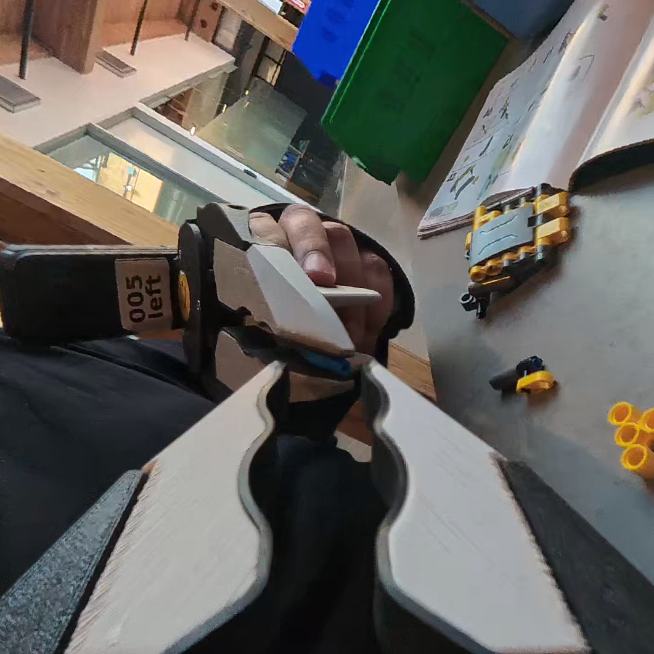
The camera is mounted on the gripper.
**So how far away from us is the blue pin at (324, 365) in this picture, in mm?**
158

**Which has the larger depth value, pixel (339, 465) or pixel (484, 241)?**
pixel (339, 465)

**what's the real distance the blue pin at (324, 365) to pixel (561, 94)
Use mm.**
214

**Which sits further from the lens, pixel (482, 458) or pixel (602, 649)?**
pixel (482, 458)

